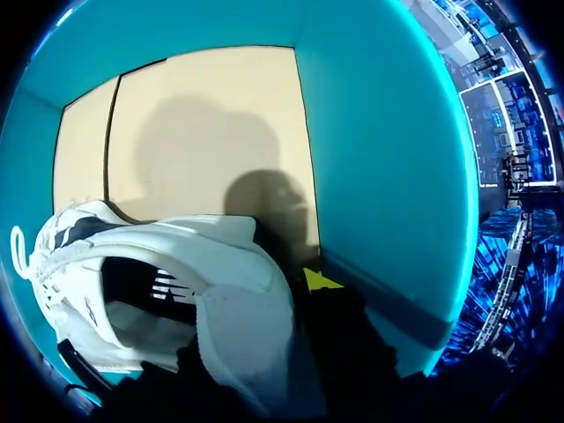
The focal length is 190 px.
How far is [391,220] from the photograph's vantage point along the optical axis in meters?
0.073

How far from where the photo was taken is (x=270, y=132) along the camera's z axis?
0.517 ft

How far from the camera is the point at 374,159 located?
0.263 ft

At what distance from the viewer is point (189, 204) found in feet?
0.476

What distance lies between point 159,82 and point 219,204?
150mm

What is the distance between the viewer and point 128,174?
130 mm

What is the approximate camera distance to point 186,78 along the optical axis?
137mm

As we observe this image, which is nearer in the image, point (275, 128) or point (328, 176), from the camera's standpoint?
point (328, 176)

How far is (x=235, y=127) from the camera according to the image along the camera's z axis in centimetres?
15.1

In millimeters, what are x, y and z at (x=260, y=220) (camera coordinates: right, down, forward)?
(-22, 15, 157)

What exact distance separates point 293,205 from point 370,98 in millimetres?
109

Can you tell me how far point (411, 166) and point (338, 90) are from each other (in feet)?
0.234

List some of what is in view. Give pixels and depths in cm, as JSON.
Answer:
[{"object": "box wall", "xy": [379, 159], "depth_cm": 7.7}]

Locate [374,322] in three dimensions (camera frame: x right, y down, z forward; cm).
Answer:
(5.2, 6.9, 8.3)

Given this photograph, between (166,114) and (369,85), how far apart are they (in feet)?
0.553

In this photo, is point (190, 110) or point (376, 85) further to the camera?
point (190, 110)

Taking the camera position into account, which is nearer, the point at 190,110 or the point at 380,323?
the point at 380,323

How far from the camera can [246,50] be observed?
0.484ft
